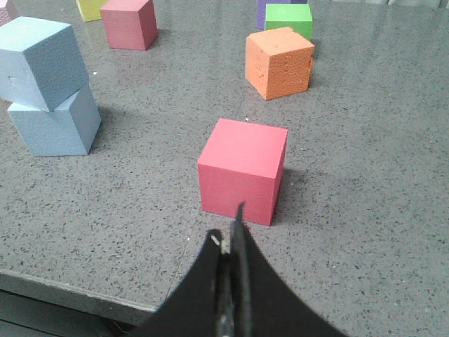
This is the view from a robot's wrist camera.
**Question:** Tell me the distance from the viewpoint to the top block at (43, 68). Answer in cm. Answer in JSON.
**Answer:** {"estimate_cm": 30.4}

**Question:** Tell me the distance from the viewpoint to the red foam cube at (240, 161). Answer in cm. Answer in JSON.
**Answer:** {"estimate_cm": 26.7}

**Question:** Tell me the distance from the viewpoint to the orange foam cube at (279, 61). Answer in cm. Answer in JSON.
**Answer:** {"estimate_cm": 39.9}

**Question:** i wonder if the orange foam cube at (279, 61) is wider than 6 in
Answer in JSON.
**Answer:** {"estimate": false}

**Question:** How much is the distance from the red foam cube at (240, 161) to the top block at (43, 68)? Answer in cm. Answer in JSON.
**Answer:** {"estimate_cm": 19.3}

